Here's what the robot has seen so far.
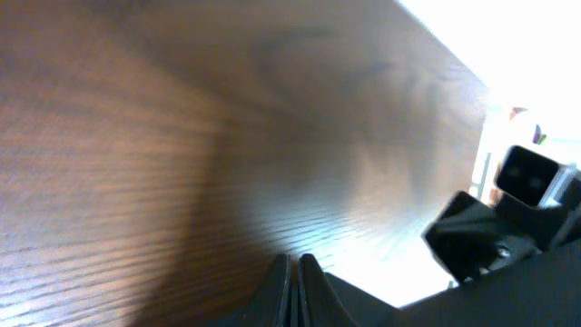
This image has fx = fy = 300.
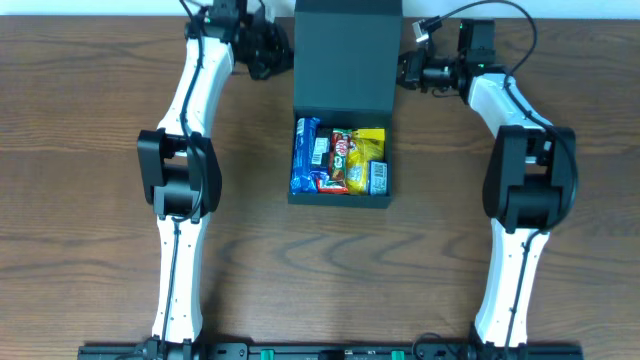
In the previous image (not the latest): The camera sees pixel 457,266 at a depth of twenty-three centimetres.
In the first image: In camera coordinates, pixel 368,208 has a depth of thirty-seven centimetres.
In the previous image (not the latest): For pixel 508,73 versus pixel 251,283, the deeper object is pixel 508,73.
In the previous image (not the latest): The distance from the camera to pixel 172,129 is seventeen centimetres.
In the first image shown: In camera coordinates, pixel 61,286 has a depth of fourteen centimetres.
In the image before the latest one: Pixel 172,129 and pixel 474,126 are seventy-three centimetres apart.
